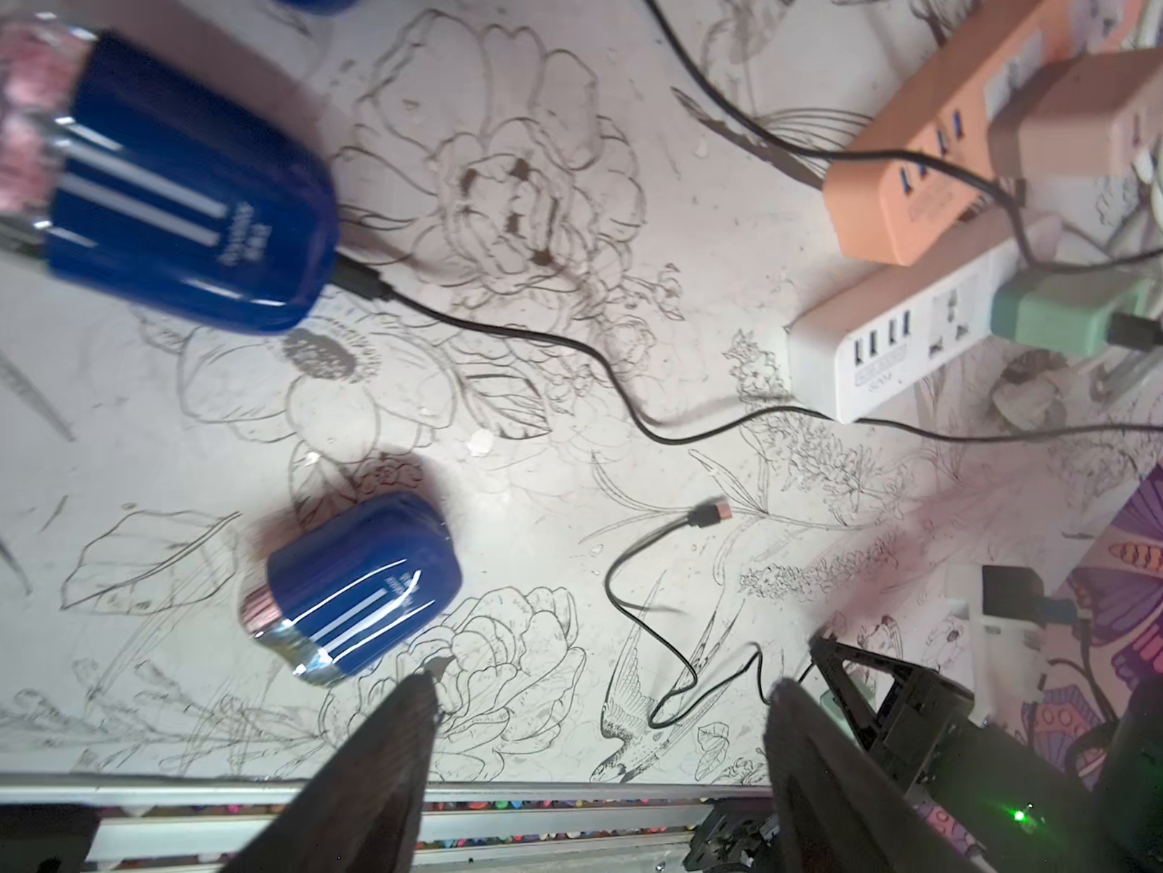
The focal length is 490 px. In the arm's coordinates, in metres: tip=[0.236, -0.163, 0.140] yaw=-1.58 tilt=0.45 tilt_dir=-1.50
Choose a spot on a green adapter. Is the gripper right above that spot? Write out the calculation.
Green adapter: pixel (1050, 311)
Spot straight below the gripper: (467, 429)
Gap right in the picture ~ 0.273 m
Gap up in the picture ~ 0.034 m
Picture right, in the arm's axes = (cos(yaw), sin(yaw)) = (cos(-1.58), sin(-1.58)) = (-0.009, -1.000)
Picture up, in the arm's axes = (-sin(yaw), cos(yaw)) = (1.000, -0.009)
Move = gap right * picture right + gap up * picture up = 0.273 * (-0.009, -1.000) + 0.034 * (1.000, -0.009) = (0.032, -0.273) m
New position = tip + move = (0.236, -0.163) + (0.032, -0.273) = (0.268, -0.436) m
Length of the move = sqrt(0.032**2 + (-0.273)**2) = 0.275 m
Lined up (within 0.02 m)? 0.275 >= 0.02, so no
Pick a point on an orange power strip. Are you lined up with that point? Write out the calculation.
Orange power strip: pixel (895, 204)
Spot straight below the gripper: (467, 429)
Gap right in the picture ~ 0.183 m
Gap up in the picture ~ 0.079 m
Picture right, in the arm's axes = (cos(yaw), sin(yaw)) = (cos(-1.58), sin(-1.58)) = (-0.009, -1.000)
Picture up, in the arm's axes = (-sin(yaw), cos(yaw)) = (1.000, -0.009)
Move = gap right * picture right + gap up * picture up = 0.183 * (-0.009, -1.000) + 0.079 * (1.000, -0.009) = (0.077, -0.184) m
New position = tip + move = (0.236, -0.163) + (0.077, -0.184) = (0.313, -0.347) m
Length of the move = sqrt(0.077**2 + (-0.184)**2) = 0.199 m
Lined up (within 0.02 m)? 0.199 >= 0.02, so no
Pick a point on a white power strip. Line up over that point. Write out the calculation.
White power strip: pixel (881, 335)
Spot straight below the gripper: (467, 429)
Gap right in the picture ~ 0.194 m
Gap up in the picture ~ 0.025 m
Picture right, in the arm's axes = (cos(yaw), sin(yaw)) = (cos(-1.58), sin(-1.58)) = (-0.009, -1.000)
Picture up, in the arm's axes = (-sin(yaw), cos(yaw)) = (1.000, -0.009)
Move = gap right * picture right + gap up * picture up = 0.194 * (-0.009, -1.000) + 0.025 * (1.000, -0.009) = (0.023, -0.194) m
New position = tip + move = (0.236, -0.163) + (0.023, -0.194) = (0.259, -0.357) m
Length of the move = sqrt(0.023**2 + (-0.194)**2) = 0.195 m
Lined up before the move (within 0.02 m)? 0.195 >= 0.02, so no
